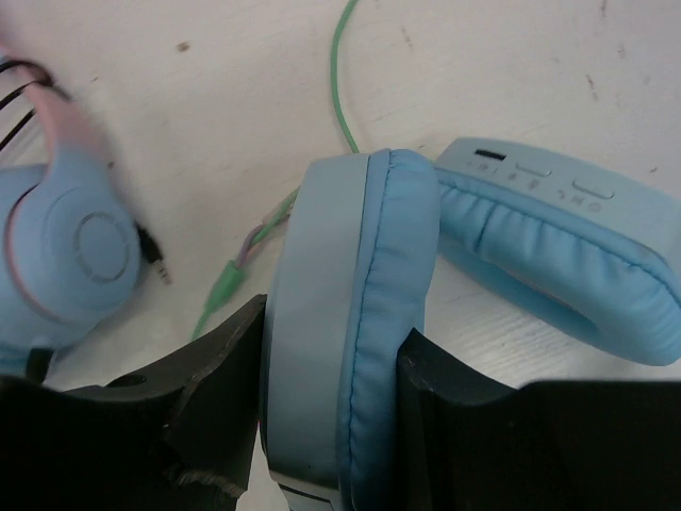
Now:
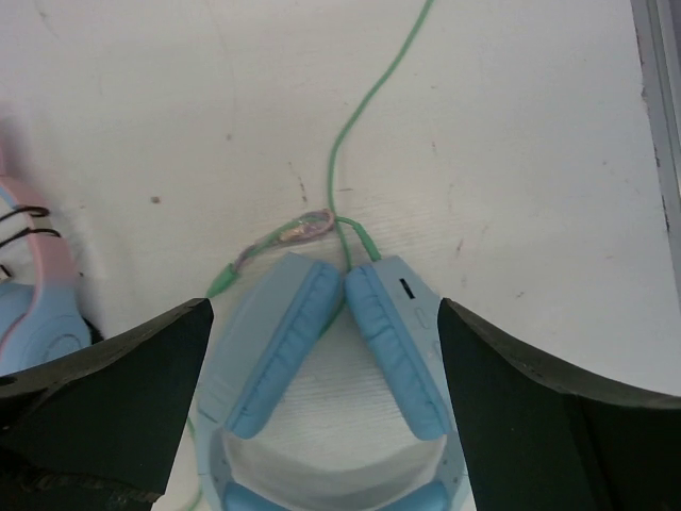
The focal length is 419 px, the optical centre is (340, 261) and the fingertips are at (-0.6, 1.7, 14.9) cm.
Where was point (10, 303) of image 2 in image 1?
[14, 173]
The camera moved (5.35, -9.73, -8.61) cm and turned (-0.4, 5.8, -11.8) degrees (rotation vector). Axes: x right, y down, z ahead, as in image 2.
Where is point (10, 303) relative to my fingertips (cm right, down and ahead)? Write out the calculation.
In image 1: (14, 173)
Lens distortion: small
Without the rotation = (14, 173) rotated by (0.4, -5.8, 11.8) degrees = (-32, 87)
Shift in y = 87 - 303 = -216 px
Pixels from centre = 87 - 261 = -174 px
Depth = (focal length * move down - pixels from centre * move ahead) / shift = (419 * (-9.73) - (-174) * (-8.61)) / (-216) = (-4076.87 - 1498.14) / (-216) = -5575.01 / (-216) = 25.8 cm
Right of the camera: about -20.7 cm
Down from the camera: about 2.6 cm
Offset = (right, down, depth) - fingertips = (-20.7, 2.6, 25.8) - (-0.6, 1.7, 14.9) = (-20.1, 0.9, 10.9) cm
Between the fingers? no
